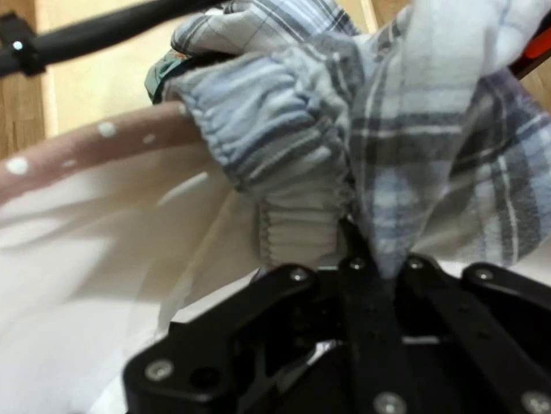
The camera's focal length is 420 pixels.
Input: Checking: how far is the spot at column 353, row 304 from my camera right now, in inches? Answer in JSON.
Output: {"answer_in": 3.9}
Input: Is it the spot at column 544, row 396 or the spot at column 144, row 100 that's closer to the camera? Answer in JSON.
Output: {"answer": "spot at column 544, row 396"}
Input: What is the distance between the camera and the spot at column 227, row 19, in inches? Answer in JSON.
Output: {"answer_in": 16.7}
Input: Can you tell how far the spot at column 410, row 77 is from the camera, in inches? Answer in JSON.
Output: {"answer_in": 4.8}
Input: camera to the spot at column 505, row 283 distance pls
Report lengths in inches. Answer in JSON.
Output: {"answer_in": 4.5}
